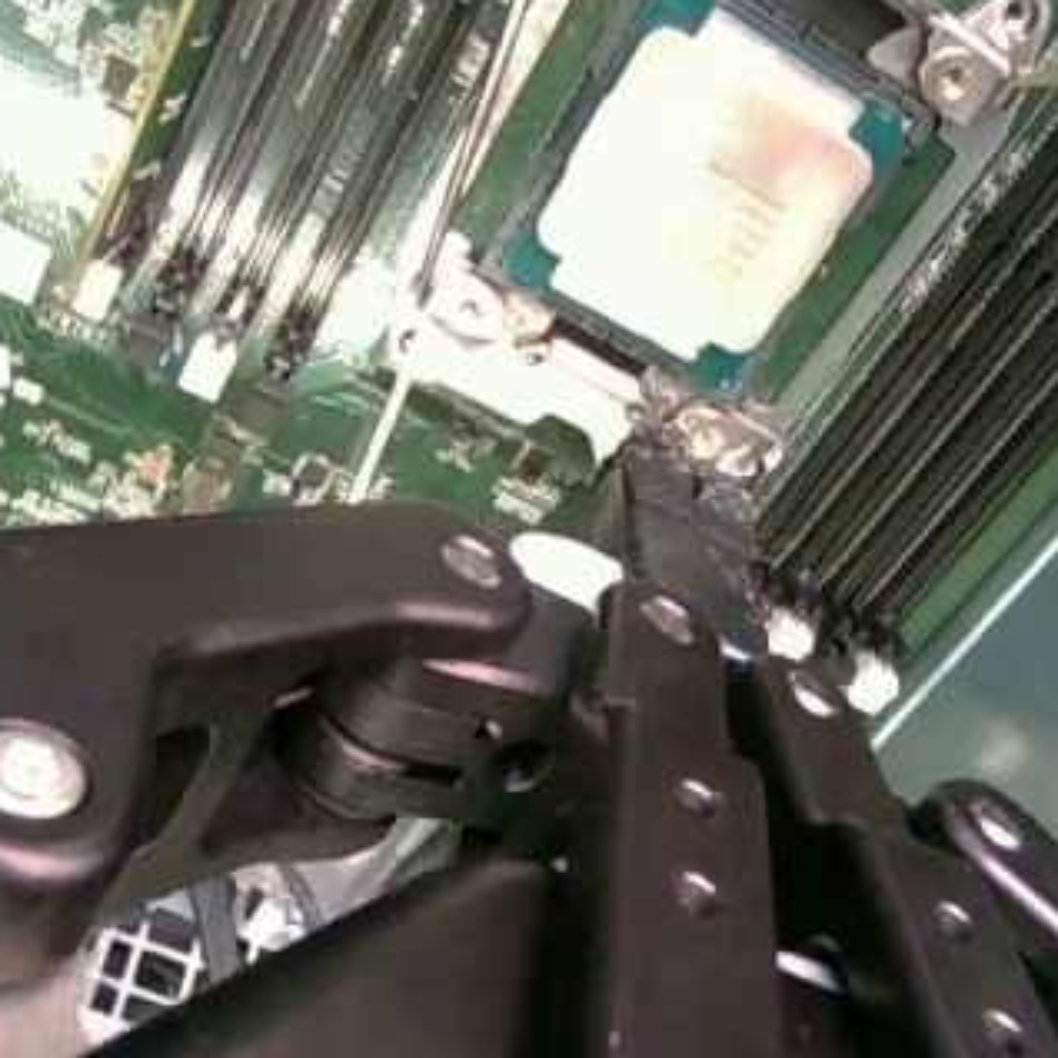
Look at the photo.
- If this photo were rotated a quarter turn clockwise, which part would the cpu end up in, top or bottom?
= bottom
- Pushing it toward the image centre, which direction does the cpu go: right or left?
= left
